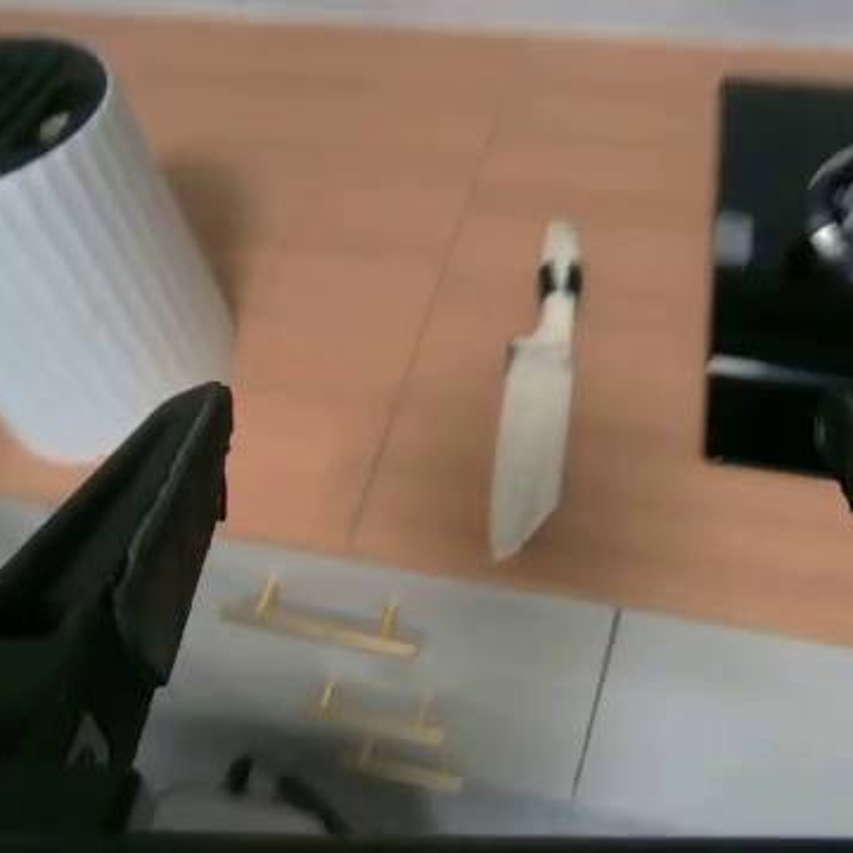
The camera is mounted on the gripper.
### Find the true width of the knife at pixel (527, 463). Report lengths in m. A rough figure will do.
Somewhere near 0.04 meters.

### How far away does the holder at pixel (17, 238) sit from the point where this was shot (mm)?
Estimated at 364 millimeters.

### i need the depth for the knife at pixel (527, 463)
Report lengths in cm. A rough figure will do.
It's about 45 centimeters away.

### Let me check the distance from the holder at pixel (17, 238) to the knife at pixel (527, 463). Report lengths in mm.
~282 millimeters

